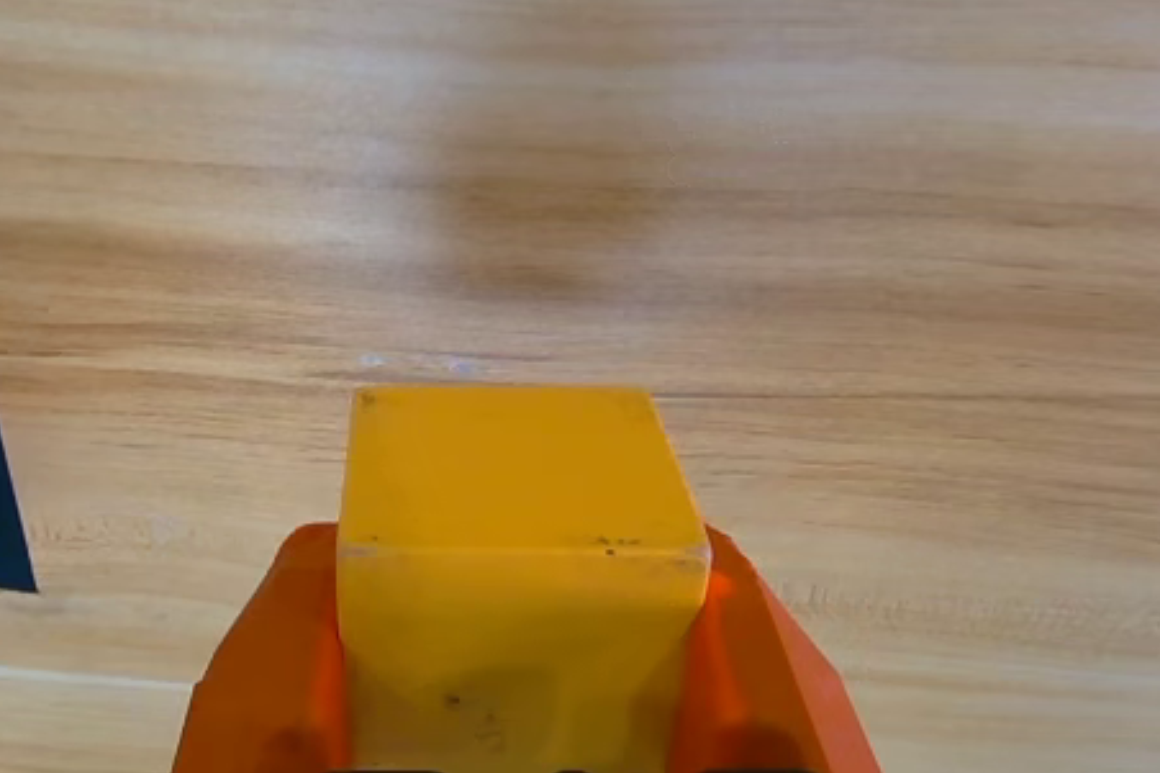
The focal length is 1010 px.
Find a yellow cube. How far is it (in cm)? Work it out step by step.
Pixel: (524, 553)
Opposite edges: (340, 590), (704, 590)
Span in pixels = 704 - 340 = 364 px
Physical span ≈ 4.1 cm
Depth = focal length * physical span / span in pixels = 1010 * 4.1 / 364 = 11.4 cm
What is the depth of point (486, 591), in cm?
11.2
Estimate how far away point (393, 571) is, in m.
0.110
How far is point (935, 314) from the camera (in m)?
0.198
